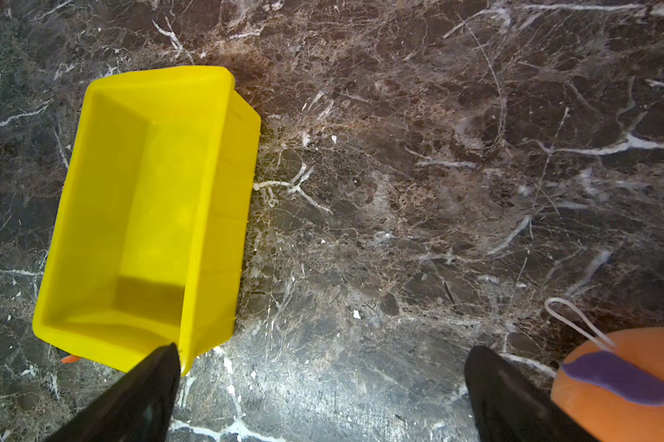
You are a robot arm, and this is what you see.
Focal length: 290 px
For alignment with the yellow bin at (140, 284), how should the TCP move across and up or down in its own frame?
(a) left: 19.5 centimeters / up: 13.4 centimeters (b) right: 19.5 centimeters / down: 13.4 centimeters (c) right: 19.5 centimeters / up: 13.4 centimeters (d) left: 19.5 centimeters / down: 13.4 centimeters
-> d
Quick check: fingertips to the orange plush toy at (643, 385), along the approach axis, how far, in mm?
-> 16 millimeters.
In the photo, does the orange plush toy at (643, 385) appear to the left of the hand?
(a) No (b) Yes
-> a
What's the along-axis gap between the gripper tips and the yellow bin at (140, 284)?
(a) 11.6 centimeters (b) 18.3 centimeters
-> b
